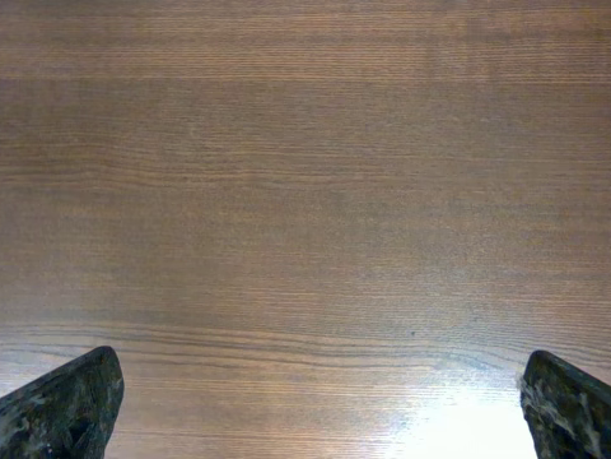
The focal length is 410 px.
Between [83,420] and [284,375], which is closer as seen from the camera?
[83,420]

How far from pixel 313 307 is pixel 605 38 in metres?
0.39

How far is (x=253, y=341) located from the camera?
0.40m

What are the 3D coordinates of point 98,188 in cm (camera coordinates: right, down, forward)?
(-20.0, -4.0, 40.5)

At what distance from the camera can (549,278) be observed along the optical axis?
39.2 centimetres

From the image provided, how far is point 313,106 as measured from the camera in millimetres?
398

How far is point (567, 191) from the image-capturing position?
1.282 feet

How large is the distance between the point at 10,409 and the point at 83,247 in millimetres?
379

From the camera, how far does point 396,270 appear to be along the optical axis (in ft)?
1.30

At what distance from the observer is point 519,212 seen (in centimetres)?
39.2

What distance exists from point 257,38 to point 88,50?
165 millimetres

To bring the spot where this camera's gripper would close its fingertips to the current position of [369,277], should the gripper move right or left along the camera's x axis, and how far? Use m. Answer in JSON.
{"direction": "right", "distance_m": 0.059}

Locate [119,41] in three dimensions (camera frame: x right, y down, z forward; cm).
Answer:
(-18.1, -18.2, 40.4)

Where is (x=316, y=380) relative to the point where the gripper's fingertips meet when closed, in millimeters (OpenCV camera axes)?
(7, 111, 304)

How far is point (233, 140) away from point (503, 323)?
31.5cm

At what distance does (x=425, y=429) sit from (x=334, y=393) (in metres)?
0.10

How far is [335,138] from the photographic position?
1.305 ft

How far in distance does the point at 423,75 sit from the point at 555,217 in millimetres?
188

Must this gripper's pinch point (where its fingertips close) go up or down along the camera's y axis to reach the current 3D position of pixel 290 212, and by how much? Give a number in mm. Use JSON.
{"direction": "up", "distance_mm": 51}

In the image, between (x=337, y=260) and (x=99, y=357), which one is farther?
(x=337, y=260)

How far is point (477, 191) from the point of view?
0.39 meters

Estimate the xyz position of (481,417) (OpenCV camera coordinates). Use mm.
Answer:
(172, 183, 394)

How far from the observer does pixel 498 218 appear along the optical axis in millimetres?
393

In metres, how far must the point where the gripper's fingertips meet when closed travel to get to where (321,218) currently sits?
0.31

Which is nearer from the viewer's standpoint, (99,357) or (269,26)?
(99,357)
